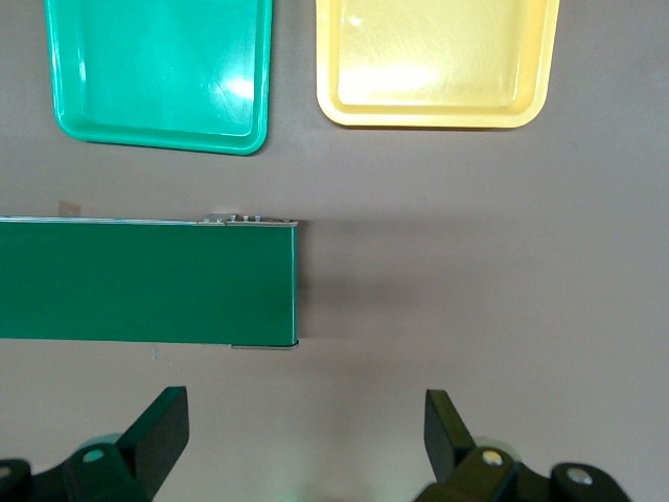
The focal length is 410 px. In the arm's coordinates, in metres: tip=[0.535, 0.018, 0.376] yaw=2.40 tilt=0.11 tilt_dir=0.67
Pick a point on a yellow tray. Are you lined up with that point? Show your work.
Yellow tray: at (434, 63)
Spot straight below the gripper: (331, 234)
Offset right in the picture ≈ 0.126 m
Offset up in the picture ≈ 0.208 m
Picture right, in the arm's axes = (cos(yaw), sin(yaw)) = (cos(2.40), sin(2.40)) = (-0.737, 0.675)
Picture up, in the arm's axes = (-sin(yaw), cos(yaw)) = (-0.675, -0.737)
Move = offset right * picture right + offset up * picture up = 0.126 * (-0.737, 0.675) + 0.208 * (-0.675, -0.737) = (-0.233, -0.068) m
Goal = tip + move = (0.535, 0.018) + (-0.233, -0.068) = (0.302, -0.050) m
Length of the move = sqrt((-0.233)^2 + (-0.068)^2) = 0.243 m
Lined up (within 0.02 m)? 0.243 >= 0.02, so no
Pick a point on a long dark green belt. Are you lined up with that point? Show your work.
Long dark green belt: at (147, 280)
Spot straight below the gripper: (331, 234)
Offset right in the picture ≈ -0.216 m
Offset up in the picture ≈ -0.042 m
Picture right, in the arm's axes = (cos(yaw), sin(yaw)) = (cos(2.40), sin(2.40)) = (-0.737, 0.675)
Picture up, in the arm's axes = (-sin(yaw), cos(yaw)) = (-0.675, -0.737)
Move = offset right * picture right + offset up * picture up = -0.216 * (-0.737, 0.675) + (-0.042) * (-0.675, -0.737) = (0.188, -0.115) m
Goal = tip + move = (0.535, 0.018) + (0.188, -0.115) = (0.723, -0.097) m
Length of the move = sqrt(0.188^2 + (-0.115)^2) = 0.220 m
Lined up (within 0.02 m)? 0.220 >= 0.02, so no
